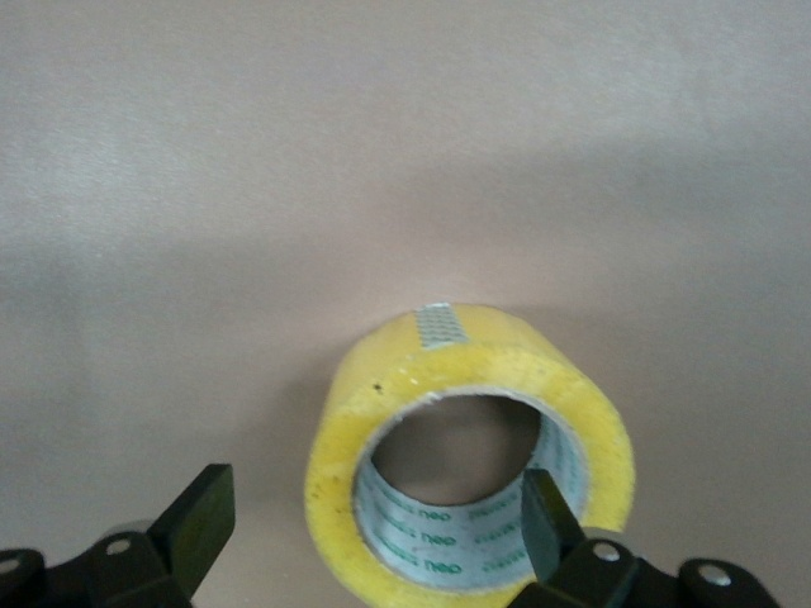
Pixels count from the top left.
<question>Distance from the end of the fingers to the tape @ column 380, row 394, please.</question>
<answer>1.6 in.</answer>
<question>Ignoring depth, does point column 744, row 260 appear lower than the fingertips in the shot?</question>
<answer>No.</answer>
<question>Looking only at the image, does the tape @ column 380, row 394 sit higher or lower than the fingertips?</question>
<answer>Higher.</answer>
